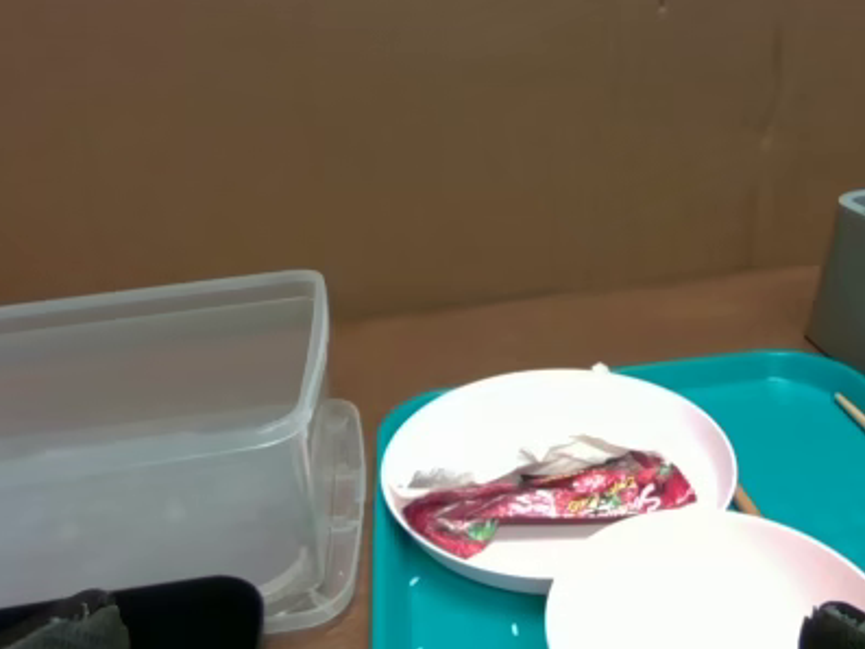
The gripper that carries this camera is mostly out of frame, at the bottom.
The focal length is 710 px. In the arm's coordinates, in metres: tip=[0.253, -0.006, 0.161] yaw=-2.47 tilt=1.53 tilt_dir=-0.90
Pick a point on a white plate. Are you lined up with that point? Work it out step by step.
White plate: pixel (534, 408)
Spot straight below the gripper: below the image
Gap right in the image ≈ 0.030 m
Gap up in the image ≈ 0.313 m
Image right, in the arm's axes = (cos(yaw), sin(yaw)) = (cos(-2.47), sin(-2.47)) = (-0.783, -0.622)
Image up, in the arm's axes = (-sin(yaw), cos(yaw)) = (0.622, -0.783)
Move = gap right × image right + gap up × image up = 0.030 × (-0.783, -0.622) + 0.313 × (0.622, -0.783) = (0.171, -0.264) m
Target = tip + move = (0.253, -0.006) + (0.171, -0.264) = (0.424, -0.270) m
Distance to move = √(0.171² + (-0.264)²) = 0.315 m
Lined up (within 0.02 m)? 0.315 ≥ 0.02, so no
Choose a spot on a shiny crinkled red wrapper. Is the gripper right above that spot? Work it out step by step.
Shiny crinkled red wrapper: pixel (635, 484)
Spot straight below the gripper: below the image
Gap right in the image ≈ 0.072 m
Gap up in the image ≈ 0.213 m
Image right, in the arm's axes = (cos(yaw), sin(yaw)) = (cos(-2.47), sin(-2.47)) = (-0.783, -0.622)
Image up, in the arm's axes = (-sin(yaw), cos(yaw)) = (0.622, -0.783)
Move = gap right × image right + gap up × image up = 0.072 × (-0.783, -0.622) + 0.213 × (0.622, -0.783) = (0.076, -0.212) m
Target = tip + move = (0.253, -0.006) + (0.076, -0.212) = (0.329, -0.218) m
Distance to move = √(0.076² + (-0.212)²) = 0.225 m
Lined up (within 0.02 m)? 0.225 ≥ 0.02, so no
